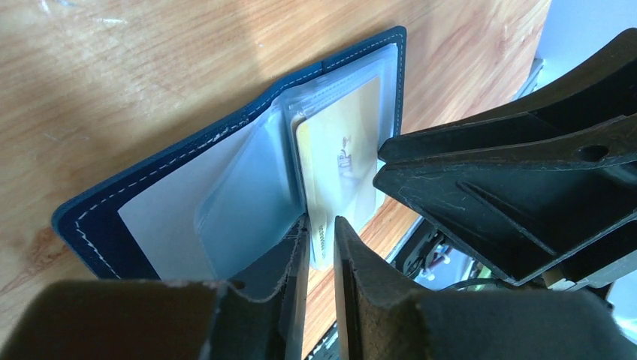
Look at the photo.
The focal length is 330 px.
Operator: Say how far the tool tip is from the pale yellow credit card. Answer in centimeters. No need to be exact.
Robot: Approximately 4 cm
